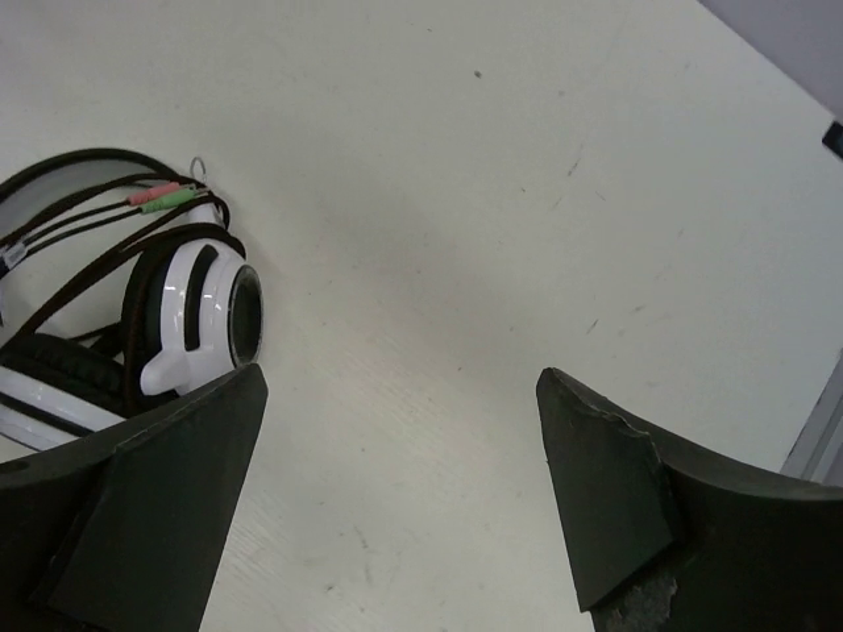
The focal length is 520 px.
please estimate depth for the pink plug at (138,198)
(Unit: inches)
11.7 inches
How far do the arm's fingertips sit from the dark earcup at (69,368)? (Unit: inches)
7.7 inches
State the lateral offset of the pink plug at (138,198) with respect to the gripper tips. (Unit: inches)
6.2 inches left
